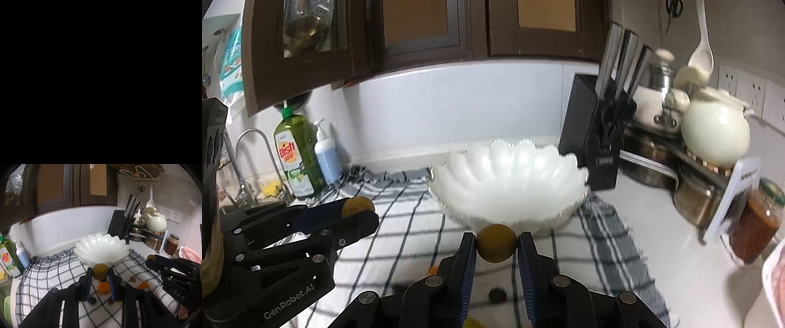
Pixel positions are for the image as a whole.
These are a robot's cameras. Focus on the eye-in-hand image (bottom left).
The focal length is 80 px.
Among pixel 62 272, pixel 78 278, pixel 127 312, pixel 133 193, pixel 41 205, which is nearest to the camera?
pixel 127 312

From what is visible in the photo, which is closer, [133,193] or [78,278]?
[78,278]

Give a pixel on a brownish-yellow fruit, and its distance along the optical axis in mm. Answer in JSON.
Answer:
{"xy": [100, 271], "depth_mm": 109}

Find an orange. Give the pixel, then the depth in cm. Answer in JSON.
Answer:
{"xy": [104, 287], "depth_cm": 22.7}

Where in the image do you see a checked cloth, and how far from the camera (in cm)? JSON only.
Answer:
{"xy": [53, 277], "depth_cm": 28.6}

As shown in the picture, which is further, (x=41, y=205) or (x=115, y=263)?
(x=41, y=205)

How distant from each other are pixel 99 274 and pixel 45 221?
42.3cm

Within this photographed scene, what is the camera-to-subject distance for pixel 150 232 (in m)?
0.431

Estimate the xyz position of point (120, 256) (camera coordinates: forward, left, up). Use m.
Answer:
(0.387, -0.103, -0.033)

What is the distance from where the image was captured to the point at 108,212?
54.2 centimetres

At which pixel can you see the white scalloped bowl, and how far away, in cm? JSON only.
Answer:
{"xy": [101, 248], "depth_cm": 47.5}

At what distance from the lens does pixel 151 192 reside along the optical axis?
355 millimetres

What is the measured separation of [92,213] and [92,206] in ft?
0.187

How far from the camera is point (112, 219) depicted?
18.85 inches

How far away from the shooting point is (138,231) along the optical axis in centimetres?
52.4

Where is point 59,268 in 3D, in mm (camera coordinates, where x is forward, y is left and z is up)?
(336, 201, -92)

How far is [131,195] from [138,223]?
26.2 centimetres

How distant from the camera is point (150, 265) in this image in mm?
123

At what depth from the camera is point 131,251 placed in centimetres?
45.7

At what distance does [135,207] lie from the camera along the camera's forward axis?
0.366 meters

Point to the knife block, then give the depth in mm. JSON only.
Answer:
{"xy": [118, 224], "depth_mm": 448}

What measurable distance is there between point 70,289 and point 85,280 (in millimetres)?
22
